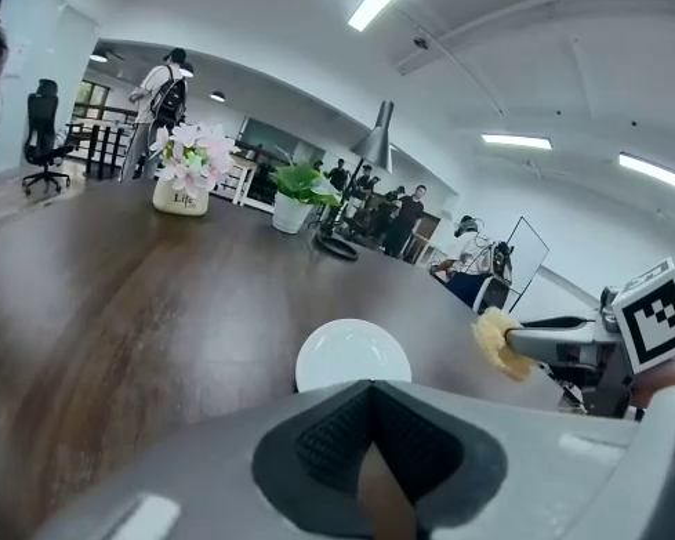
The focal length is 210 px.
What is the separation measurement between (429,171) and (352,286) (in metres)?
4.551

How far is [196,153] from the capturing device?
33.4cm

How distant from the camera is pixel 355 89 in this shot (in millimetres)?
2898

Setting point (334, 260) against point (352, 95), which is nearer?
point (334, 260)

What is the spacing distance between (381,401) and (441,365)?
0.861 feet

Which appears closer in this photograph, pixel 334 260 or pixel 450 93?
pixel 334 260

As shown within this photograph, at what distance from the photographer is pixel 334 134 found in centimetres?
402.6

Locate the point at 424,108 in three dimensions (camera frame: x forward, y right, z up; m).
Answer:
(3.204, 1.554, 3.136)

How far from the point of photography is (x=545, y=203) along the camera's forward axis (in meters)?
2.634

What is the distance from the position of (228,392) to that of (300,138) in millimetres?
4814

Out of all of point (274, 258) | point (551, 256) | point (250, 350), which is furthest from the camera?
point (551, 256)

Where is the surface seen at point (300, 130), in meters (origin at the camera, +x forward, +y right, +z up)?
(3.876, -0.828, 2.855)

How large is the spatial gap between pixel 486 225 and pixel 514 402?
4.580m

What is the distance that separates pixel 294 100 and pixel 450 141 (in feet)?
10.779

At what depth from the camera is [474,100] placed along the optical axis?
2.470m

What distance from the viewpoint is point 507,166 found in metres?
3.404

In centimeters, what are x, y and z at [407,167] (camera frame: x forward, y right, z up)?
(422.1, 151.6, 231.2)

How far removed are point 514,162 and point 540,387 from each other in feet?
16.051

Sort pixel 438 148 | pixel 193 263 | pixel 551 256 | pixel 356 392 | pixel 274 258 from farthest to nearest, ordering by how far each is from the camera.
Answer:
pixel 438 148 > pixel 551 256 > pixel 274 258 > pixel 193 263 > pixel 356 392

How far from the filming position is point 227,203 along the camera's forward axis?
0.608 meters

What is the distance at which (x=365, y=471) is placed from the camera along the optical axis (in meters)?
0.125

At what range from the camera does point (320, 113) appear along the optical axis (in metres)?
3.719
